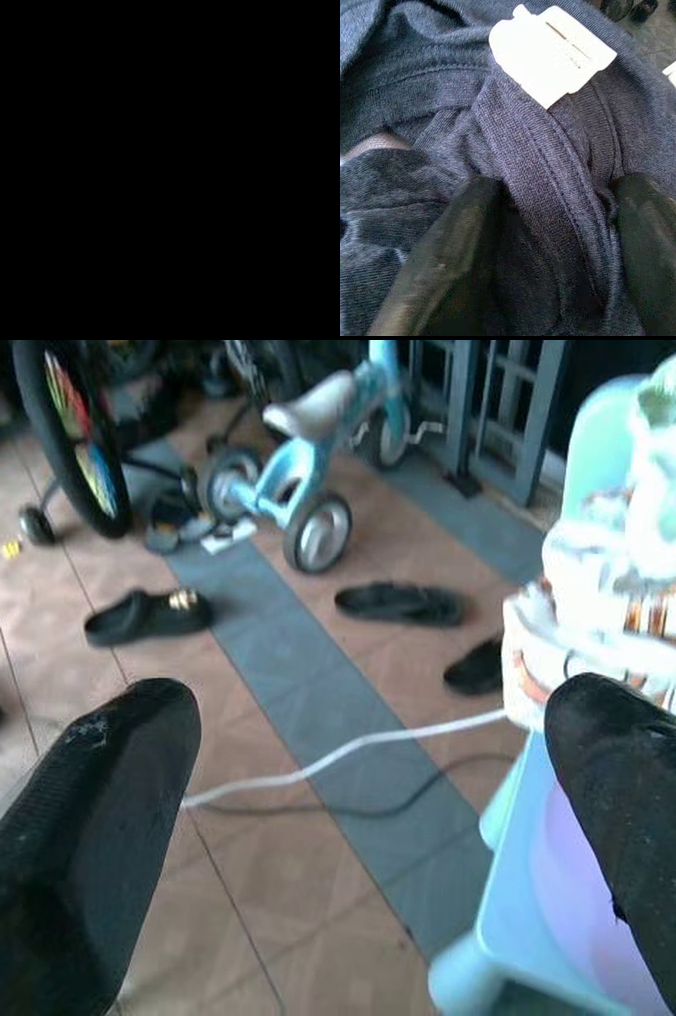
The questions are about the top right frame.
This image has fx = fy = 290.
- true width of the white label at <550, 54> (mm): 31
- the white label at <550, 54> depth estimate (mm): 90
